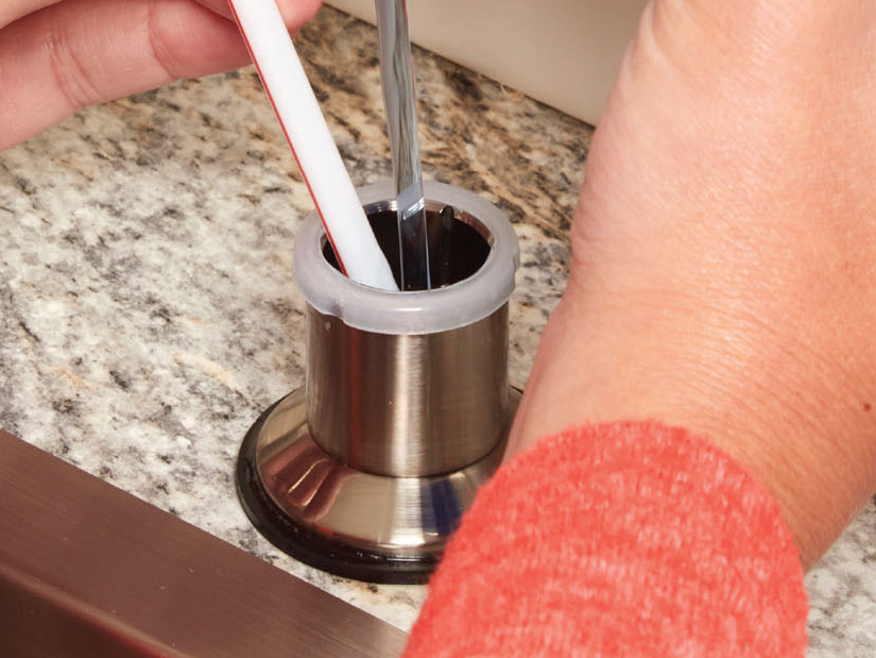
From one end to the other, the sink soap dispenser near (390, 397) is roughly 5.9 centimeters.
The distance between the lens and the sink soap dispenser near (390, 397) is 50.6 centimeters.
